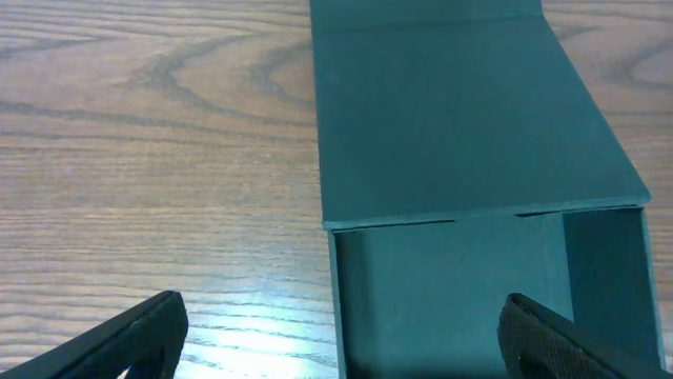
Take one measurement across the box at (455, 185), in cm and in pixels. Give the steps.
Physical size ~ 19.6 cm
Endpoints: (321, 195), (635, 172)
Apparent size = sqrt((635 - 321)**2 + (195 - 172)**2) = 315 px
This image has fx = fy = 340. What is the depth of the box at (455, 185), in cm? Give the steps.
Distance from the camera = focal length * physical size / apparent size = 340 * 19.6 / 315 = 21.2 cm
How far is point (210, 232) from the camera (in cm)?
28.5
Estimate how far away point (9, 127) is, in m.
0.29
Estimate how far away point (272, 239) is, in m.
0.28
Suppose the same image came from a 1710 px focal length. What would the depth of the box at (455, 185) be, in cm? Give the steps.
Distance from the camera = focal length * physical size / apparent size = 1710 * 19.6 / 315 = 106.4 cm
